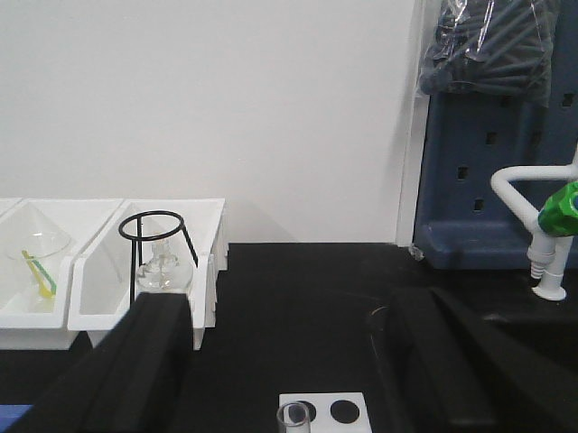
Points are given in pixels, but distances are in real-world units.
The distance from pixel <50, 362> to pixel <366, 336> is 0.384 meters.
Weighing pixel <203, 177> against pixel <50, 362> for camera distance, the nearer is pixel <50, 362>.
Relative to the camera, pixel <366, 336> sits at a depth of 0.565 meters.
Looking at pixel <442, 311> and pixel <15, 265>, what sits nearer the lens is pixel <442, 311>.
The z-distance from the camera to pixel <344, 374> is 0.508 meters.
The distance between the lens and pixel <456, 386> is 0.077 meters.
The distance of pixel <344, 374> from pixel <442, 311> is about 0.448 meters.
